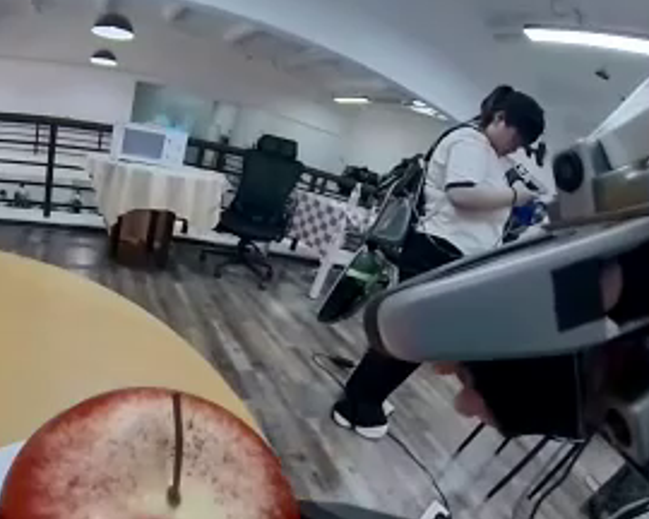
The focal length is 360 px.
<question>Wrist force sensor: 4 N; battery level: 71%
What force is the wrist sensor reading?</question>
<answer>The wrist force sensor reads 4 N.</answer>
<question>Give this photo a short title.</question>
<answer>Apple in a Loft Workspace</answer>
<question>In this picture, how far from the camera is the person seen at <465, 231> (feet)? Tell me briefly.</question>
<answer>Its depth is about 4.6 feet.</answer>
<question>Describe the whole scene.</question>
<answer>A red and pale apple with a stem is close to the camera, beside a rounded tan surface. Behind it, a person in a white top and dark pants stands on a wood-look floor, looking down at something in their hands. Farther back are a black office chair, a white microwave on a cloth-covered table, and a dark railing.</answer>
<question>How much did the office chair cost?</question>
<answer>Can't tell from the photo.</answer>
